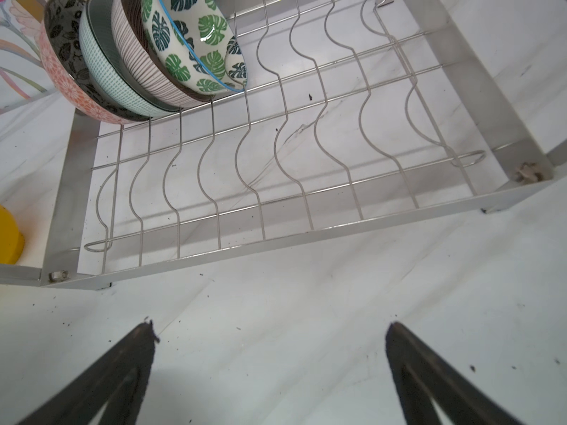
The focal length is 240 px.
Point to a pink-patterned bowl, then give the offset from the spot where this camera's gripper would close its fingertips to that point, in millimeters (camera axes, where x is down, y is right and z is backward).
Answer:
(57, 84), offset (-155, -197, -100)

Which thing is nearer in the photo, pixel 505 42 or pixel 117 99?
pixel 117 99

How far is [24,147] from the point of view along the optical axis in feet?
1.141

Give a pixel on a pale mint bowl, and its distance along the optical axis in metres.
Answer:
[101, 77], 0.195 metres

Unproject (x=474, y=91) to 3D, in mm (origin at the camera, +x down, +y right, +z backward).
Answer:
(-86, 143, -186)

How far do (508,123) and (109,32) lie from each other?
0.315 m

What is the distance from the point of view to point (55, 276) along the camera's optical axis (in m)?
0.190

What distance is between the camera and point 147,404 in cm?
20.8

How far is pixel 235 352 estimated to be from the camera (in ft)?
0.684

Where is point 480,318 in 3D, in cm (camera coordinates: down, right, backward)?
(7.3, 14.4, -18.9)

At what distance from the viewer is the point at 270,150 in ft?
0.840

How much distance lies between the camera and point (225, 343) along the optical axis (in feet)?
0.695

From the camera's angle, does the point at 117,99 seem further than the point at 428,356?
Yes

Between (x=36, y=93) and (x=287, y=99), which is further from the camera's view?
(x=36, y=93)

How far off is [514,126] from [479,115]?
0.027m

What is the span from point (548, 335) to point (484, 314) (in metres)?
0.036

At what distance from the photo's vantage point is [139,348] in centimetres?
8.4

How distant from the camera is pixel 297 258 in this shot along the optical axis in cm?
22.4

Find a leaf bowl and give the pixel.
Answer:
(193, 48)

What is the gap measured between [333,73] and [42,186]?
41.7 centimetres
